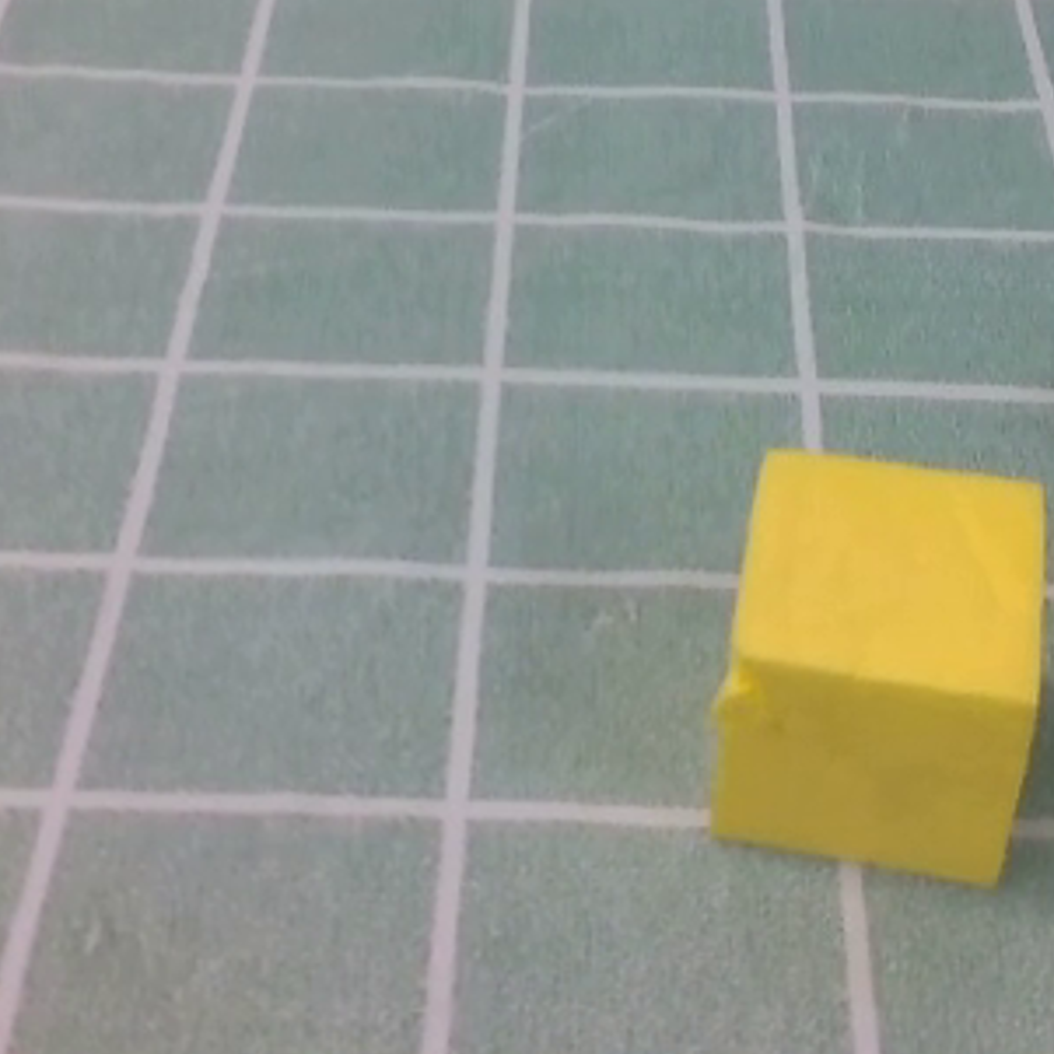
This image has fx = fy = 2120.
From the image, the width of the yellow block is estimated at 3.5 centimetres.
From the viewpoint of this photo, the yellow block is 23.7 centimetres away.
